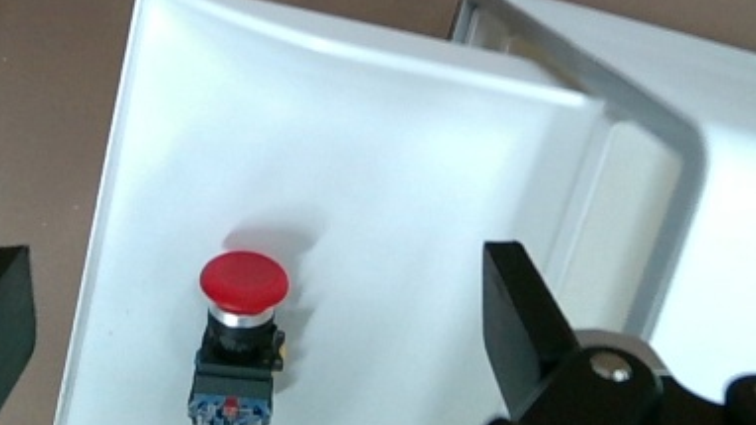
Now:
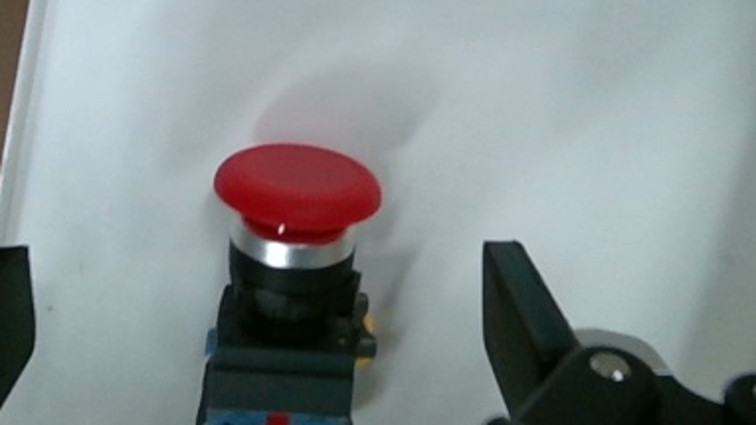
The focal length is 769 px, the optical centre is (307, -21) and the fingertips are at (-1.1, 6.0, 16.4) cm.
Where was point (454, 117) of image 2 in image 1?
[336, 238]
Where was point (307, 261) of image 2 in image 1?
[247, 324]
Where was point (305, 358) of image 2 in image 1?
[246, 371]
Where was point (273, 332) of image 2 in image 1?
[229, 357]
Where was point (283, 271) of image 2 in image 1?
[234, 328]
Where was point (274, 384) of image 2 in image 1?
[229, 382]
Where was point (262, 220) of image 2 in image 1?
[223, 304]
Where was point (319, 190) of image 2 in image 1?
[254, 288]
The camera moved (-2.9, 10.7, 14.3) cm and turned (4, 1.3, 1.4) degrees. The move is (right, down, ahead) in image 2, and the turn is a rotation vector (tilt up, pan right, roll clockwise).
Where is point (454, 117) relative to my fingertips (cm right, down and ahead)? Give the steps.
Match in image 1: (336, 238)
Lens distortion: small
With the camera's turn undone = (336, 238) rotated by (-4, -1.3, -1.4) degrees = (326, 299)
Shift in y = 299 - 117 = 182 px
Pixels from centre = 299 - (-21) = 320 px
Depth = (focal length * move down - pixels from centre * move ahead) / shift = (769 * 10.7 - 320 * 14.3) / 182 = (8228.3 - 4576) / 182 = 3652.3 / 182 = 20.1 cm
Right of the camera = (x - centre x) * depth / focal length = (454 - 307) * 20.1 / 769 = 3.8 cm
Down from the camera = (y - centre y) * depth / focal length = (117 - (-21)) * 20.1 / 769 = 3.6 cm
From the fingertips = (right, down, depth) - fingertips = (3.8, 3.6, 20.1) - (-1.1, 6.0, 16.4) = (4.9, -2.4, 3.7) cm
If I closed now, would that point be between the fingertips? no
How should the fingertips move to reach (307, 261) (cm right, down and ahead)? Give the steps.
Match in image 1: (247, 324)
Lens distortion: small
With the camera's turn undone = (247, 324) rotated by (-4, -1.3, -1.4) degrees = (236, 393)
Shift in y = 393 - 261 = 132 px
Pixels from centre = 393 - (-21) = 414 px
Depth = (focal length * move down - pixels from centre * move ahead) / shift = (769 * 10.7 - 414 * 14.3) / 132 = (8228.3 - 5920.2) / 132 = 2308.1 / 132 = 17.5 cm
Right of the camera = (x - centre x) * depth / focal length = (307 - 307) * 17.5 / 769 = 0.0 cm
Down from the camera = (y - centre y) * depth / focal length = (261 - (-21)) * 17.5 / 769 = 6.4 cm
From the fingertips = (right, down, depth) - fingertips = (0.0, 6.4, 17.5) - (-1.1, 6.0, 16.4) = (1.1, 0.4, 1.1) cm
If I closed now, would that point be between the fingertips? maybe
